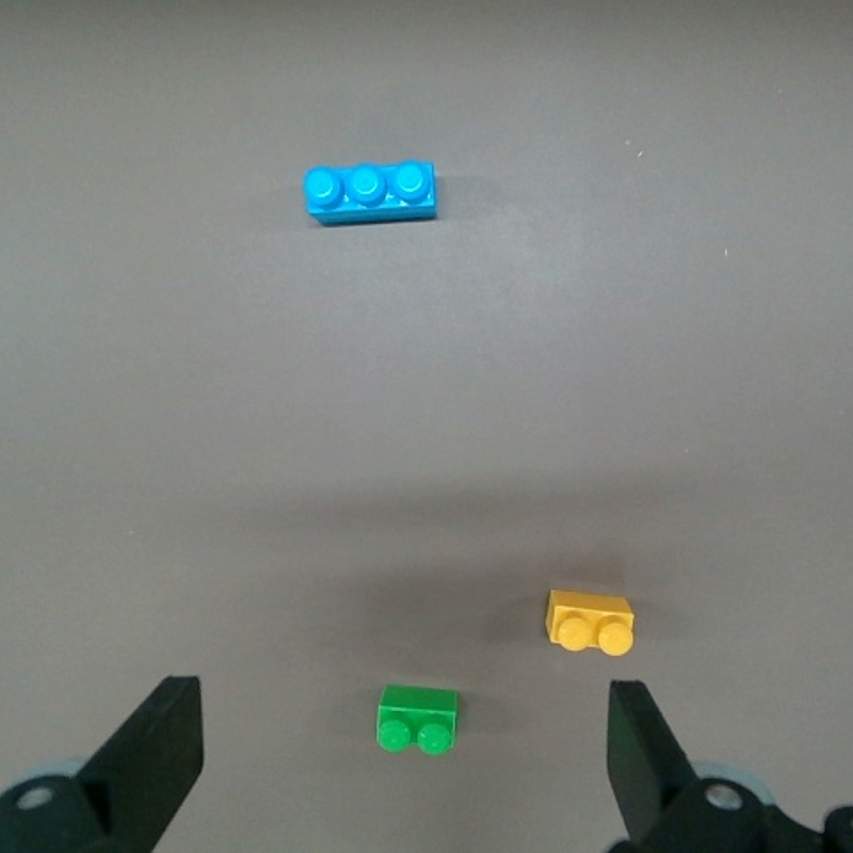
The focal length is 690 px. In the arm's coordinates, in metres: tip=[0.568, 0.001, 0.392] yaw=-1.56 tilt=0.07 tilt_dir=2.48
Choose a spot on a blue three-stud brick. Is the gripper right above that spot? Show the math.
Blue three-stud brick: pixel (342, 194)
Going straight down, the gripper lands at: (460, 441)
Offset right in the picture ≈ -0.078 m
Offset up in the picture ≈ 0.185 m
Picture right, in the arm's axes = (cos(yaw), sin(yaw)) = (cos(-1.56), sin(-1.56)) = (0.011, -1.000)
Picture up, in the arm's axes = (-sin(yaw), cos(yaw)) = (1.000, 0.011)
Move = offset right * picture right + offset up * picture up = -0.078 * (0.011, -1.000) + 0.185 * (1.000, 0.011) = (0.184, 0.080) m
Goal = tip + move = (0.568, 0.001) + (0.184, 0.080) = (0.752, 0.081) m
Distance to move = sqrt(0.184^2 + 0.080^2) = 0.201 m
Lined up (within 0.02 m)? 0.201 >= 0.02, so no
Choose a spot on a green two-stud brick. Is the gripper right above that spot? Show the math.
Green two-stud brick: pixel (416, 715)
Going straight down, the gripper lands at: (460, 441)
Offset right in the picture ≈ -0.039 m
Offset up in the picture ≈ -0.216 m
Picture right, in the arm's axes = (cos(yaw), sin(yaw)) = (cos(-1.56), sin(-1.56)) = (0.011, -1.000)
Picture up, in the arm's axes = (-sin(yaw), cos(yaw)) = (1.000, 0.011)
Move = offset right * picture right + offset up * picture up = -0.039 * (0.011, -1.000) + (-0.216) * (1.000, 0.011) = (-0.216, 0.037) m
Goal = tip + move = (0.568, 0.001) + (-0.216, 0.037) = (0.352, 0.038) m
Distance to move = sqrt((-0.216)^2 + 0.037^2) = 0.219 m
Lined up (within 0.02 m)? 0.219 >= 0.02, so no
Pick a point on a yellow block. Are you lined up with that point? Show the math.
Yellow block: pixel (581, 621)
Going straight down, the gripper lands at: (460, 441)
Offset right in the picture ≈ 0.092 m
Offset up in the picture ≈ -0.133 m
Picture right, in the arm's axes = (cos(yaw), sin(yaw)) = (cos(-1.56), sin(-1.56)) = (0.011, -1.000)
Picture up, in the arm's axes = (-sin(yaw), cos(yaw)) = (1.000, 0.011)
Move = offset right * picture right + offset up * picture up = 0.092 * (0.011, -1.000) + (-0.133) * (1.000, 0.011) = (-0.132, -0.093) m
Goal = tip + move = (0.568, 0.001) + (-0.132, -0.093) = (0.436, -0.092) m
Distance to move = sqrt((-0.132)^2 + (-0.093)^2) = 0.161 m
Lined up (within 0.02 m)? 0.161 >= 0.02, so no
